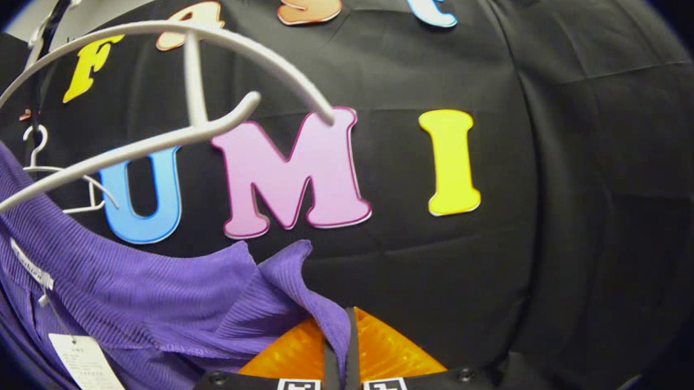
Q: Checking: how far is point column 470, row 253 from my camera right now? Answer in centimetres. Round it.
A: 63 cm
Q: distance camera point column 403, row 157
Answer in centimetres. Round it.
A: 60 cm
Q: How far back from the lens is point column 464, row 166? Answer in centimetres. Round it.
A: 63 cm
Q: Point column 293, row 98 — depth? Answer in centimetres. Round it.
A: 57 cm
Q: Tell me how far into the scene point column 525, row 26 sits, measured from the camera. Answer in centimetres. Round it.
A: 58 cm
Q: please estimate depth for point column 476, row 283
Answer in centimetres. Round it.
A: 64 cm
Q: How far do you reckon point column 470, row 253 is from point column 525, row 26? Answer in centimetres. Round it.
A: 91 cm
